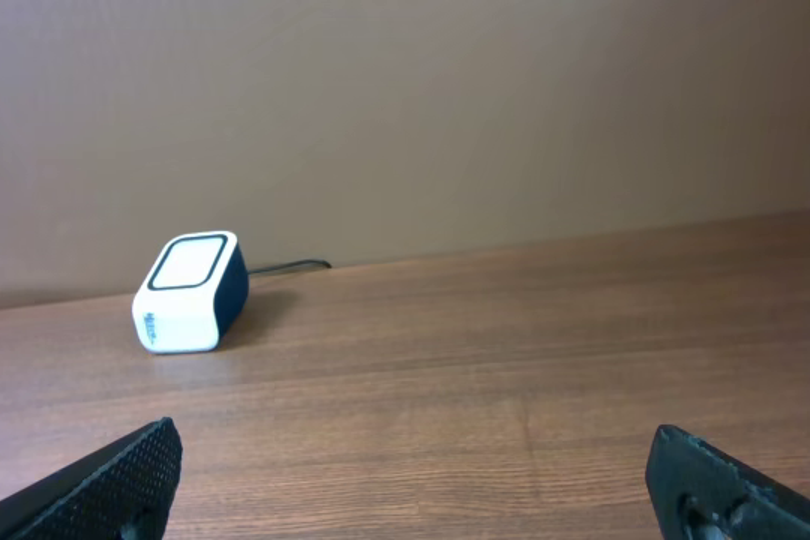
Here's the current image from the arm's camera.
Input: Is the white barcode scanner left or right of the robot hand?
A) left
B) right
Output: A
